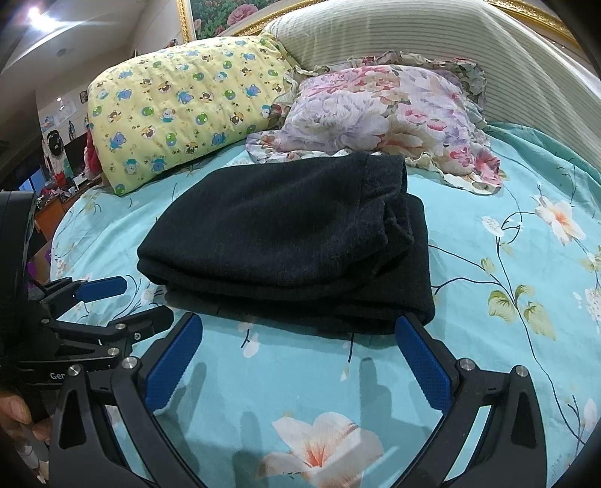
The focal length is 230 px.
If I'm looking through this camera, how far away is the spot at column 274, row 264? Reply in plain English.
Close to 0.151 m.
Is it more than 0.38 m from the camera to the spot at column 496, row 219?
No.
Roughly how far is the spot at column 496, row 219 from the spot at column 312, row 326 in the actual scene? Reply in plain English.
Around 0.256 m.
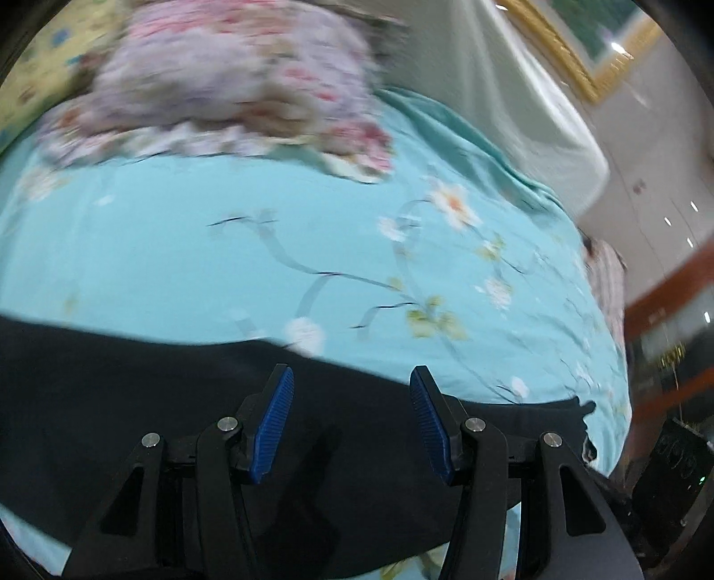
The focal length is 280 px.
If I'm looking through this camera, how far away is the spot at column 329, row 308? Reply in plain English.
Close to 0.221 m.
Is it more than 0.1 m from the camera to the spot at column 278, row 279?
Yes.
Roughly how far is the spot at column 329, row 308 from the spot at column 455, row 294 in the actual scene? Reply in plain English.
Around 0.160 m.
